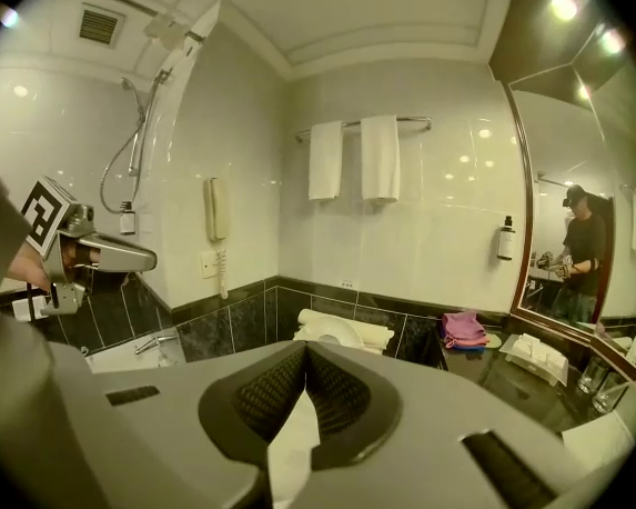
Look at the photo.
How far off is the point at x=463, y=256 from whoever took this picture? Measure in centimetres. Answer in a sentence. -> The point at x=463, y=256 appears at a camera distance of 54.8 cm.
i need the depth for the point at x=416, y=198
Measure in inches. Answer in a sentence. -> The point at x=416, y=198 appears at a camera distance of 23.7 in.
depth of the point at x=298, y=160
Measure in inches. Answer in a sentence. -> The point at x=298, y=160 lies at roughly 31.3 in from the camera.
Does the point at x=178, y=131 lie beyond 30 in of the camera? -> No.
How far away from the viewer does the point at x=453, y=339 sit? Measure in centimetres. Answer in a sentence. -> The distance from the camera to the point at x=453, y=339 is 46.2 cm.
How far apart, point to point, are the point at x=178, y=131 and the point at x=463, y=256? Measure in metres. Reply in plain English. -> Straight-line distance, the point at x=178, y=131 to the point at x=463, y=256: 1.084 m.
